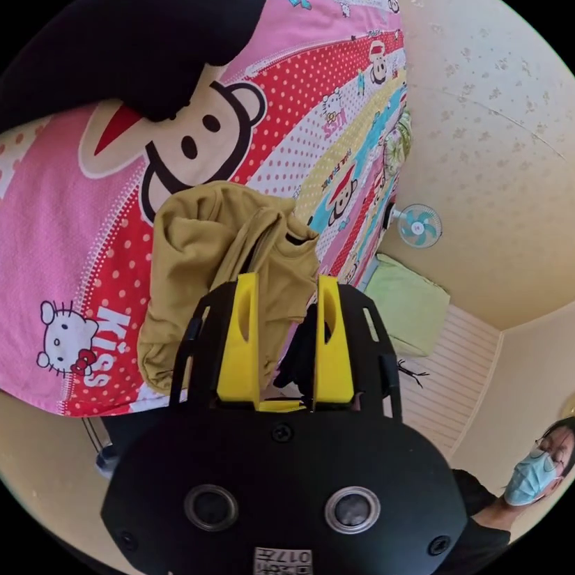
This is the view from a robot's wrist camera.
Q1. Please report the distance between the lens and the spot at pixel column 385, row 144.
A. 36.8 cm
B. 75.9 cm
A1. B. 75.9 cm

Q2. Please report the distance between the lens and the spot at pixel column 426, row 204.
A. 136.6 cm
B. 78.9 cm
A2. A. 136.6 cm

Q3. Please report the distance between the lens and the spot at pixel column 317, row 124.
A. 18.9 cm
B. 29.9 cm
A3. B. 29.9 cm

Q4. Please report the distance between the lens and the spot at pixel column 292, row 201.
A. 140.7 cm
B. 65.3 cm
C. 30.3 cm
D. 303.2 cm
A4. C. 30.3 cm

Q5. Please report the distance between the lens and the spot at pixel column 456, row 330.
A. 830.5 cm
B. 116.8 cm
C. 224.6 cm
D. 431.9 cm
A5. C. 224.6 cm

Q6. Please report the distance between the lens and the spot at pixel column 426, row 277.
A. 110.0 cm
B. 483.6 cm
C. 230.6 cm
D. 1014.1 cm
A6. C. 230.6 cm

